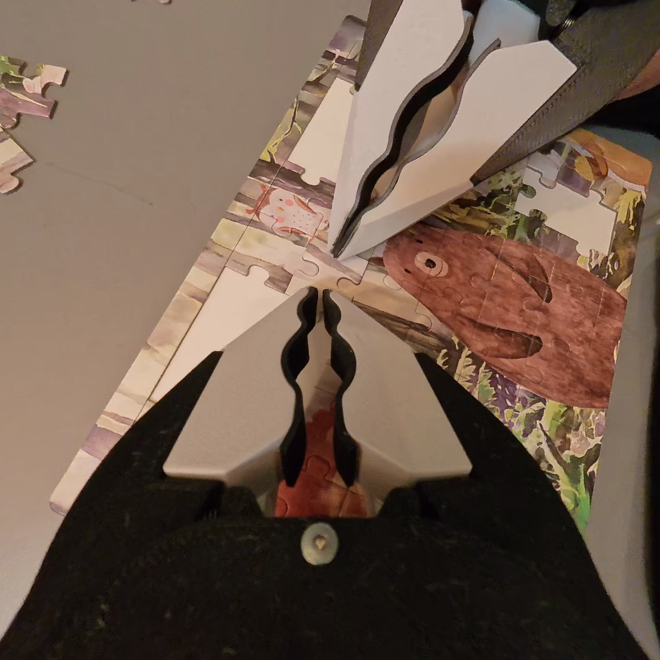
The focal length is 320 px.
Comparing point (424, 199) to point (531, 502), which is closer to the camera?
point (531, 502)

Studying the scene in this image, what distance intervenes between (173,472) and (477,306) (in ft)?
0.508

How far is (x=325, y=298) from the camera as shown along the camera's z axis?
130mm

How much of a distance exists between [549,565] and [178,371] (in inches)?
5.34

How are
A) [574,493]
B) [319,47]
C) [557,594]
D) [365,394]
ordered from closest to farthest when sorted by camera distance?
[557,594]
[365,394]
[574,493]
[319,47]

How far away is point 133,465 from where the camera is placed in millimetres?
65

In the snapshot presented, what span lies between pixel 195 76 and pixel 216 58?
0.69 inches

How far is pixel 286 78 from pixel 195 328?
0.502ft

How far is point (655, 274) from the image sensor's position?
0.619ft

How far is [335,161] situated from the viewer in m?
0.174

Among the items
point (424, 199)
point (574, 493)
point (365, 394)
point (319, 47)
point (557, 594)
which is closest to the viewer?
point (557, 594)

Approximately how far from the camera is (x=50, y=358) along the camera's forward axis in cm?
13.3

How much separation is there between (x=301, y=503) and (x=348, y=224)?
0.122 m

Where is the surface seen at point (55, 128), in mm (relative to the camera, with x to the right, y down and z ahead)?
(-136, -100, 155)

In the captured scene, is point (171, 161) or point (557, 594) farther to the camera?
point (171, 161)

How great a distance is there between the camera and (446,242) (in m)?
0.173

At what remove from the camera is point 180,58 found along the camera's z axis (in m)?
0.174

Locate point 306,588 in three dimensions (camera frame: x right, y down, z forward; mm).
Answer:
(-3, 37, 46)

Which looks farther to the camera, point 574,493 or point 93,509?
point 574,493

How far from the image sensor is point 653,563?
0.496 feet

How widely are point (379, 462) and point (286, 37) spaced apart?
0.783 feet

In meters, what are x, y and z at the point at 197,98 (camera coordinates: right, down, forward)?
(-0.072, -0.126, 0.170)

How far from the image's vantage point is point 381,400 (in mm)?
81
